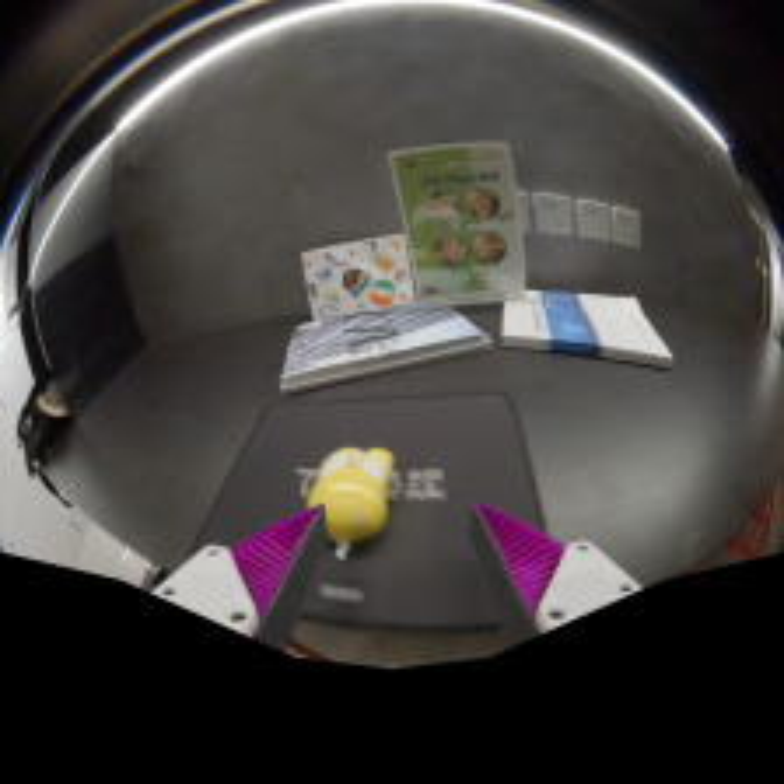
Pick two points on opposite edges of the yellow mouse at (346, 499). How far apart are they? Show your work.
Physical size ≈ 5.6 cm
Opposite edges: (309, 495), (386, 505)
Size in pixels = √((386 - 309)² + (505 - 495)²) = 78 px
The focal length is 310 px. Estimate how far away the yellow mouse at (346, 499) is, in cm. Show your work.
Distance = focal length · physical size / size in pixels = 310 · 5.6 / 78 = 22.3 cm
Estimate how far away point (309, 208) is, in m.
0.545
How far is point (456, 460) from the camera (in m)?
0.269
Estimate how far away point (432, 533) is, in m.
0.211
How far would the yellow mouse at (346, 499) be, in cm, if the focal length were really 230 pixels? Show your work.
Distance = focal length · physical size / size in pixels = 230 · 5.6 / 78 = 16.5 cm
